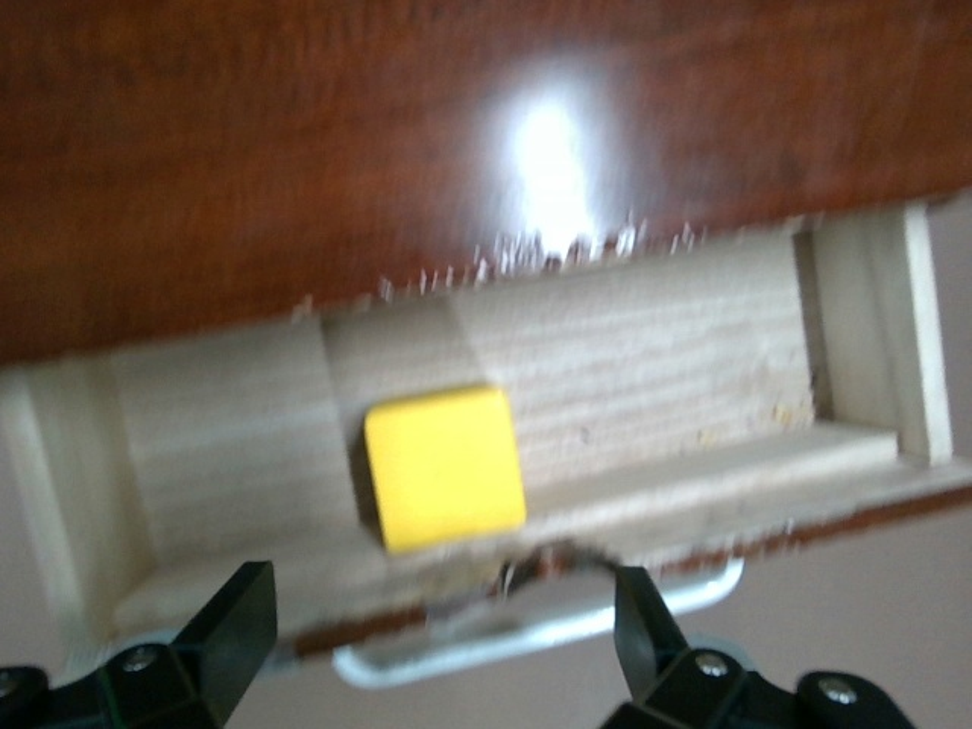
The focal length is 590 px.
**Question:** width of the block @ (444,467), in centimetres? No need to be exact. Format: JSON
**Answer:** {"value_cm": 5}

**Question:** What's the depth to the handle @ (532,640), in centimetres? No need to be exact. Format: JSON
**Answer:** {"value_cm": 23}

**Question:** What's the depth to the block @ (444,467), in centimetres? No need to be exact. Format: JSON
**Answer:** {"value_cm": 20}

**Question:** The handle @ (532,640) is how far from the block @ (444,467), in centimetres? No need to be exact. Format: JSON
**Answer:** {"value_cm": 8}

